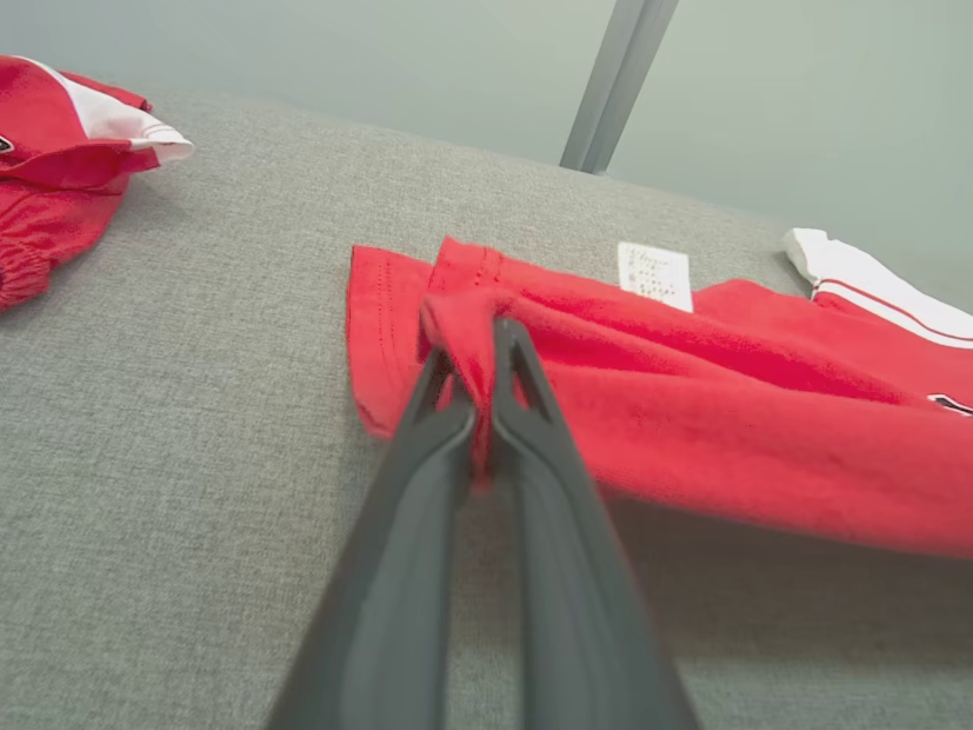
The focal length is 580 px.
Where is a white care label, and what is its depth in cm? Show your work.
Position in the image: (654, 267)
Edges: (619, 268), (688, 283)
Size in pixels = √((688 − 619)² + (283 − 268)²) = 71 px
Physical size ≈ 4.0 cm
Distance from the camera = focal length × physical size / size in pixels = 580 × 4.0 / 71 = 32.7 cm
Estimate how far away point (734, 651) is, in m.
0.170
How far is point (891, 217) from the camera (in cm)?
76.0
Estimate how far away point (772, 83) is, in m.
0.647
